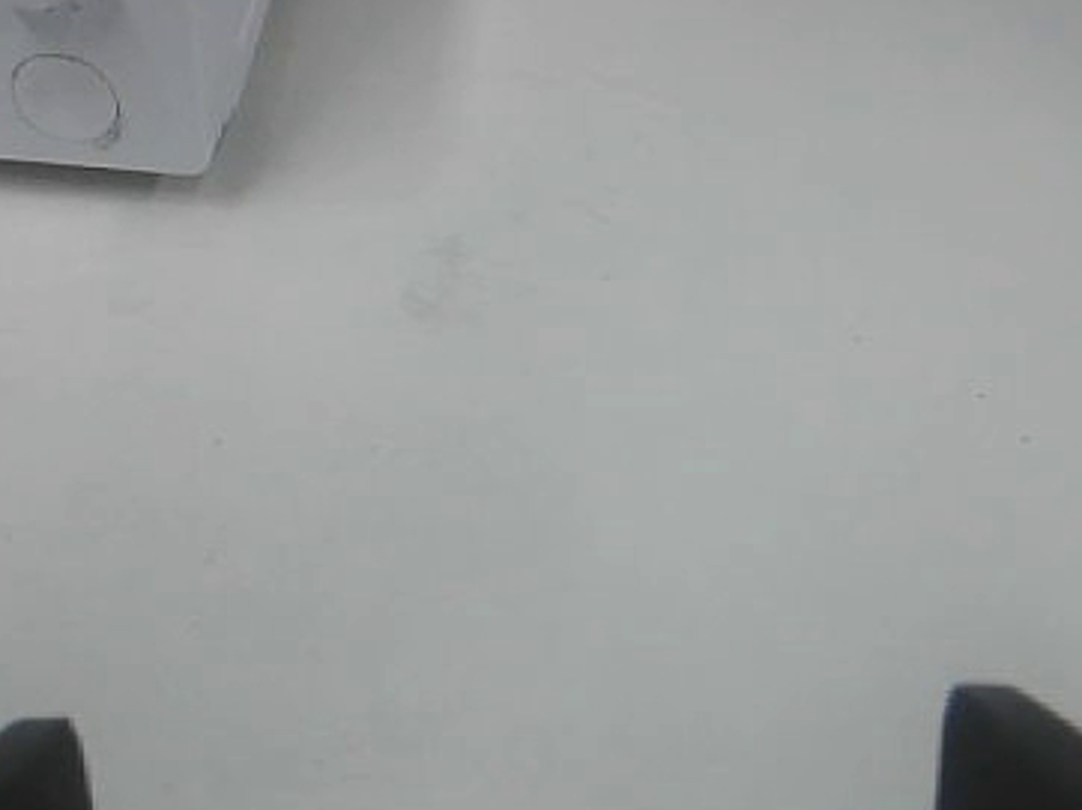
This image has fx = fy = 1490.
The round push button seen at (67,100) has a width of 3 centimetres.
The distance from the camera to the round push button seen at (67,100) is 50 centimetres.
